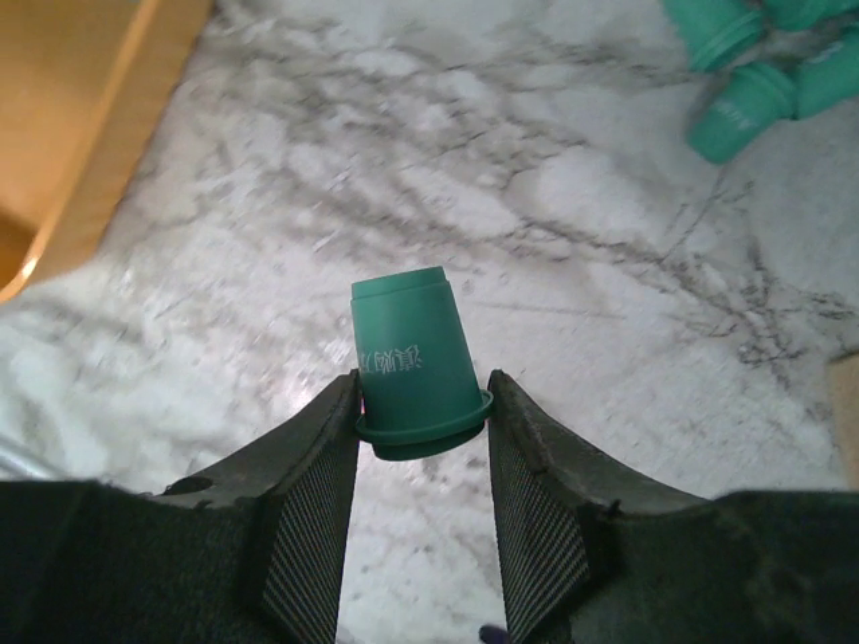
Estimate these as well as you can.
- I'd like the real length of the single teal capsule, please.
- That's around 1.7 inches.
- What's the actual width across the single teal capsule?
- About 1.1 inches.
